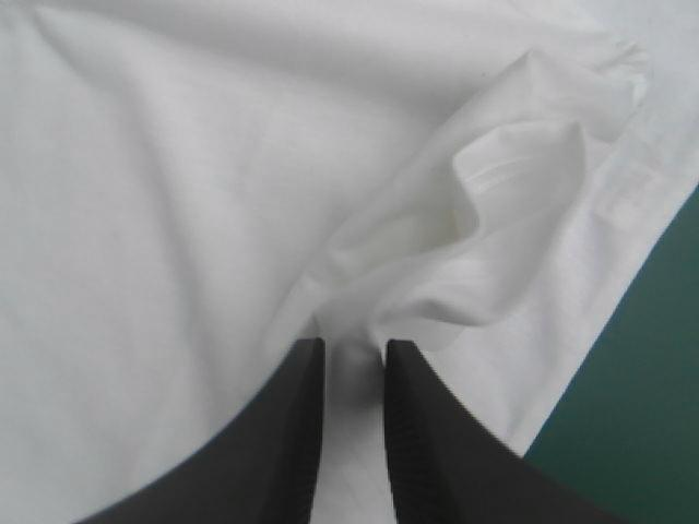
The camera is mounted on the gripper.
Tell me how far into the scene the surface at column 169, row 192 sits, measured from the camera. [cm]
=> 19.9 cm
Tell me how far into the scene the surface at column 206, row 227 sits, measured from the camera. [cm]
=> 20.0 cm
Tell me how far into the scene the surface at column 83, row 170 sits, measured from the camera. [cm]
=> 20.1 cm
Tell me how far into the scene the surface at column 206, row 54 sits, measured from the camera. [cm]
=> 19.0 cm
Tell me how far into the scene the surface at column 184, row 472 sits, measured from the camera. [cm]
=> 7.0 cm
Tell me how far into the scene the surface at column 271, row 188 sits, measured from the camera. [cm]
=> 19.4 cm
Along the viewing direction, how far away is the surface at column 104, row 33, in cm?
=> 19.3 cm
Tell me how far it is between the surface at column 184, row 472 and the surface at column 271, row 188. [cm]
=> 13.3 cm
